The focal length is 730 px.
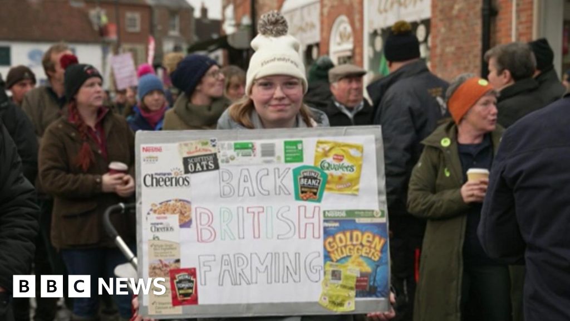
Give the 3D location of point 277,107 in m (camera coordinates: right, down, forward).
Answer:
(-0.03, -0.22, 3.01)

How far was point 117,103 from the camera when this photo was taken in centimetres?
1501

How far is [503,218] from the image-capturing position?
2637mm

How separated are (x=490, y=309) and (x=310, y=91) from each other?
3.20 m

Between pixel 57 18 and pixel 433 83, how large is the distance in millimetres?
66876

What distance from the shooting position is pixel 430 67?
11570 millimetres

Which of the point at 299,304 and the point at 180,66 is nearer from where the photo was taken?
the point at 299,304

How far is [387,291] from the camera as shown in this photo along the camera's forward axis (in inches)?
107

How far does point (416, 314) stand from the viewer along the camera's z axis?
4.52m

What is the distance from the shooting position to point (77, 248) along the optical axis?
4.96 metres

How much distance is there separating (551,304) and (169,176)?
4.65ft

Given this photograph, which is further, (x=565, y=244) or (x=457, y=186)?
(x=457, y=186)

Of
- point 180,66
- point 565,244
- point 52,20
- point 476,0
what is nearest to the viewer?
point 565,244

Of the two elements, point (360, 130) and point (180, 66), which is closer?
point (360, 130)

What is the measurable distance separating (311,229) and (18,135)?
3.33 meters

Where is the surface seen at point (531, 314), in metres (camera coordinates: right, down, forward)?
(0.85, 0.53, 2.51)

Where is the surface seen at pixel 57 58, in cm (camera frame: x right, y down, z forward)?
(-201, -90, 643)

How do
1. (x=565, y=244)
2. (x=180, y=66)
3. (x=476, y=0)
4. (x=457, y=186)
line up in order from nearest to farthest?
(x=565, y=244)
(x=457, y=186)
(x=180, y=66)
(x=476, y=0)

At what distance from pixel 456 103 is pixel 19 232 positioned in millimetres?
2673

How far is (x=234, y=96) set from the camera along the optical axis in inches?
277

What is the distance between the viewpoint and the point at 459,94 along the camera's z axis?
4465 mm

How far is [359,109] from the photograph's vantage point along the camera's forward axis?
20.4 feet

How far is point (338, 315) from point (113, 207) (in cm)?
221
